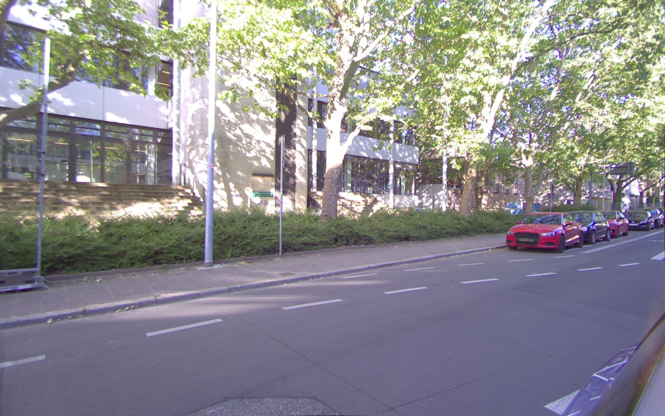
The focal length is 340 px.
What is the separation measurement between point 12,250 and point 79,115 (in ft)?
44.6

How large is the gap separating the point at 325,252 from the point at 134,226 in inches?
199

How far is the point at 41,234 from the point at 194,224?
3222mm

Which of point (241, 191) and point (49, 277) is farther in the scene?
point (241, 191)

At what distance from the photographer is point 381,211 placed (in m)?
14.6

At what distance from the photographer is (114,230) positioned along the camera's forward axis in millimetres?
7767

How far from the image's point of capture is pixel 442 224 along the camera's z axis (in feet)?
49.7

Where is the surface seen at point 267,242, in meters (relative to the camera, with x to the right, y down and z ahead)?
(-1.64, 0.99, 9.30)

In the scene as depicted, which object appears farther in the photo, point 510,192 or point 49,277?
point 510,192

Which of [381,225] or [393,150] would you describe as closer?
[381,225]

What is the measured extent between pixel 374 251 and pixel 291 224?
2.71 metres

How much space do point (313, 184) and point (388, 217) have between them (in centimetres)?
813

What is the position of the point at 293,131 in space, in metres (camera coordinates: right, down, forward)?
(-1.96, -3.90, 19.27)

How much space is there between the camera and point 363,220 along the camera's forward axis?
45.5 feet

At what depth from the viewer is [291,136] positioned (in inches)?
757

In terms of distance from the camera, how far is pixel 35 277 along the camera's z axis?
604 centimetres

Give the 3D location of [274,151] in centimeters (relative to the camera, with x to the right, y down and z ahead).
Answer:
(-288, -273, 1848)

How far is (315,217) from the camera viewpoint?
1197cm

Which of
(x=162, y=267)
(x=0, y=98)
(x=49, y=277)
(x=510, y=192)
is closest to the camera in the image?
(x=49, y=277)

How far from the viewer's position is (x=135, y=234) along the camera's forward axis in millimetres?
7787

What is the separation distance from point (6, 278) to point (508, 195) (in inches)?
2323

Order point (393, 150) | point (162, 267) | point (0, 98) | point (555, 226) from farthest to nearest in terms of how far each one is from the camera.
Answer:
point (393, 150) > point (0, 98) > point (555, 226) > point (162, 267)

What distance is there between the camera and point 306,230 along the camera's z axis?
10529mm
